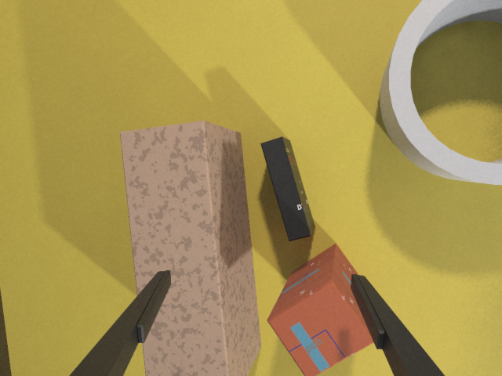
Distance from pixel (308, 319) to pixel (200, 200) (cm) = 7
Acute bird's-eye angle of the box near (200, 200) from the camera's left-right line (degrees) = 84
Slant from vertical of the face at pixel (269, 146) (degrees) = 89
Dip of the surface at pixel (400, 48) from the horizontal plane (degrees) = 0
